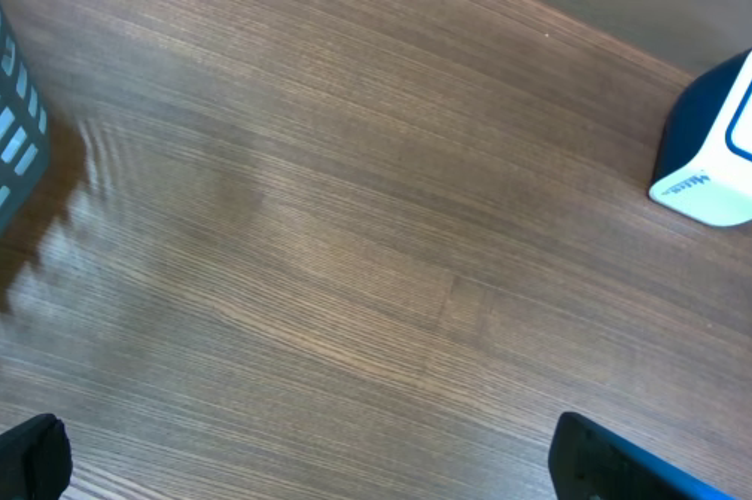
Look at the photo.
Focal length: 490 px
### the white barcode scanner less than 700 mm from the end effector fingertips
A: No B: Yes
B

